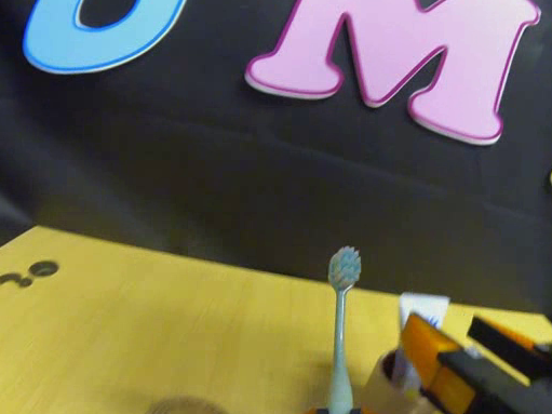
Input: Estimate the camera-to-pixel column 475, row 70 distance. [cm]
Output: 39.1 cm
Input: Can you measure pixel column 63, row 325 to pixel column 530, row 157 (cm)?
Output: 69.8 cm
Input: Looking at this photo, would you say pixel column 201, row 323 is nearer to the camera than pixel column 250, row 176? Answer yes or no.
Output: yes
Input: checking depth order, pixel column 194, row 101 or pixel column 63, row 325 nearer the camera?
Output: pixel column 63, row 325
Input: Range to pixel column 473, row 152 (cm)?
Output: 43.7 cm
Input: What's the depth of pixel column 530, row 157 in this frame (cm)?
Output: 41.8 cm
